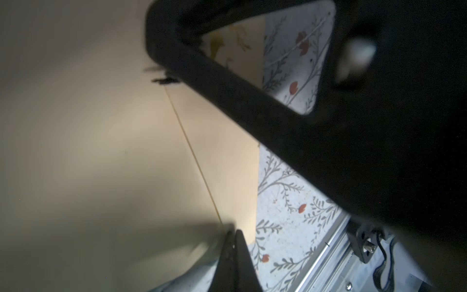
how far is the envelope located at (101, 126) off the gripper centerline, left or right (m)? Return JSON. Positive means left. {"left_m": 0.045}
